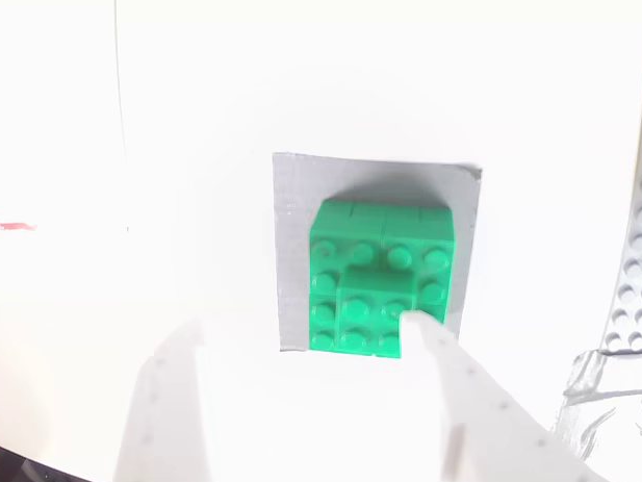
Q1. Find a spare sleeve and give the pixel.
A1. Not in frame.

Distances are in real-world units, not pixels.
Q2. Please determine how far apart point <164, 200> and point <20, 204> are.
A2. 5.6 centimetres.

Q3. If I'm looking through this camera, how far away is the green Lego brick @ <378, 275>?
A3. 12.2 centimetres.

Q4. How far apart, point to point, are point <635, 273> and point <411, 210>?
A4. 6.6 centimetres.

